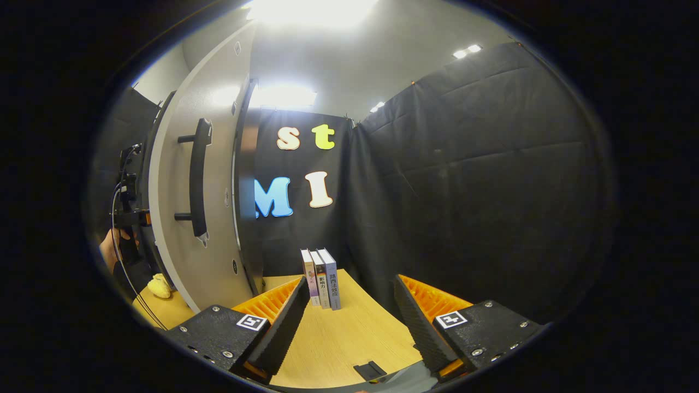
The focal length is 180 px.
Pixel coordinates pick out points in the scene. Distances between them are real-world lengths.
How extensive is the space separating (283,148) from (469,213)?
1.189m

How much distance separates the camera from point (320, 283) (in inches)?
20.51

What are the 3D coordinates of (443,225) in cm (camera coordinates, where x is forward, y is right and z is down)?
(66.5, 40.3, 12.3)

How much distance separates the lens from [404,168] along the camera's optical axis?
87.8 centimetres

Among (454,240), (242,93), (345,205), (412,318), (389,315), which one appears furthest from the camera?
(345,205)

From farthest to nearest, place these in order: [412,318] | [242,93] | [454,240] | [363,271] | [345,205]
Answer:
[345,205] → [363,271] → [454,240] → [242,93] → [412,318]

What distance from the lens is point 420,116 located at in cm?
73.3

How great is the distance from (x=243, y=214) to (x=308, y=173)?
77.1 cm

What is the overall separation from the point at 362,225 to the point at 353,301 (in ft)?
1.940

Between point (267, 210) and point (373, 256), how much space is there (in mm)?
734

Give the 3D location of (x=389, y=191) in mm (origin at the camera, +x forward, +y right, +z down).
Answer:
(996, 231, -57)

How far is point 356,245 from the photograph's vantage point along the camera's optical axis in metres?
1.107

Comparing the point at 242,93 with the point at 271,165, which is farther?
the point at 271,165

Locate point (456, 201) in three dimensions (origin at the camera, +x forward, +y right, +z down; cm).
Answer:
(60.8, 43.0, 0.6)

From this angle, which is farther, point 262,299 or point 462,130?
point 462,130

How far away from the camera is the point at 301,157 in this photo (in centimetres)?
117.3

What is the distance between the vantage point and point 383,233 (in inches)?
41.01

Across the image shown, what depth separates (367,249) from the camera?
1035mm

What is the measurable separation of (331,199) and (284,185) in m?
0.335

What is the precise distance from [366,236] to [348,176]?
50.7 cm

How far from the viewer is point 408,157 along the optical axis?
84.6cm

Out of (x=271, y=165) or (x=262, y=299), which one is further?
(x=271, y=165)

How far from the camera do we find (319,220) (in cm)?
112.9
